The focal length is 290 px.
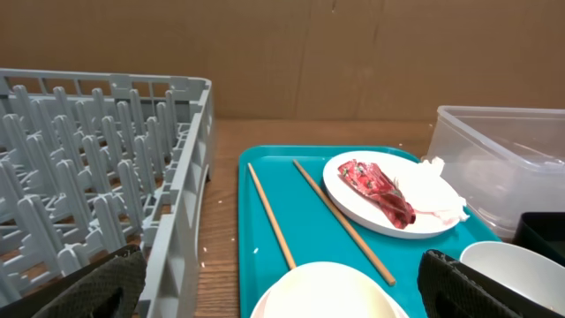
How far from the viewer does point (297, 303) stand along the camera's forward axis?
0.220 metres

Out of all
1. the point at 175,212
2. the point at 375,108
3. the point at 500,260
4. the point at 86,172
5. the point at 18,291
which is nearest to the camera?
the point at 175,212

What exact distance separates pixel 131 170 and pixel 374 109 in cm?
53.7

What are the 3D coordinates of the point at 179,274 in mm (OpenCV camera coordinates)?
(-74, 81, 204)

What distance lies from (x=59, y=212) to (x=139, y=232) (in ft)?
0.306

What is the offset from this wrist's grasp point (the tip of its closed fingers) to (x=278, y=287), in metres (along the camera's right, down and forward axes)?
(-0.003, 0.060, 0.114)

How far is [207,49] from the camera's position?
1.753 ft

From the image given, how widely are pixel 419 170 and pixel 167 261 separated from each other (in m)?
0.371

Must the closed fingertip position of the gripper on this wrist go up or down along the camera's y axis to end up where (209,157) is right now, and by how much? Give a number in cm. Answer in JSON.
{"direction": "up", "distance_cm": 3.7}

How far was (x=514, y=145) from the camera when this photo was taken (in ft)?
1.711

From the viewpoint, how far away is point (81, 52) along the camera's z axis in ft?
1.670

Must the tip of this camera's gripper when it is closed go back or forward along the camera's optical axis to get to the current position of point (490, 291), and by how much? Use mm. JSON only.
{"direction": "back", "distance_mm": 29}

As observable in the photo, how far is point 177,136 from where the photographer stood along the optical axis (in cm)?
47.5

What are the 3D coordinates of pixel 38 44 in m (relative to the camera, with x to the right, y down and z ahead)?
(-0.428, -0.201, 0.495)

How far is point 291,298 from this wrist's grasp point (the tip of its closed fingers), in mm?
142

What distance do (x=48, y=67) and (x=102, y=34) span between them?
12.4cm

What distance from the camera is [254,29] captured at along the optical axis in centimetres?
52.6

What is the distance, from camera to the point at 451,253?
326 millimetres

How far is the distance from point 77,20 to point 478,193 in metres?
0.684

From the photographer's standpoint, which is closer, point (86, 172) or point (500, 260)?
point (500, 260)

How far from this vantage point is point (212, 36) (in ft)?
1.713

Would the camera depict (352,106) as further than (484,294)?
Yes

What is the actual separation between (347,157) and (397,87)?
0.284m

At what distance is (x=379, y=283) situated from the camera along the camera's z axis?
0.929 feet

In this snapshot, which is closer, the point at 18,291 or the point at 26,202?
the point at 26,202

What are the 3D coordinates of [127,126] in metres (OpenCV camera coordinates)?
(-0.225, -0.048, 0.410)

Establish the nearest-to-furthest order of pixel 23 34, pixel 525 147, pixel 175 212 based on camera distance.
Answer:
pixel 175 212 → pixel 23 34 → pixel 525 147
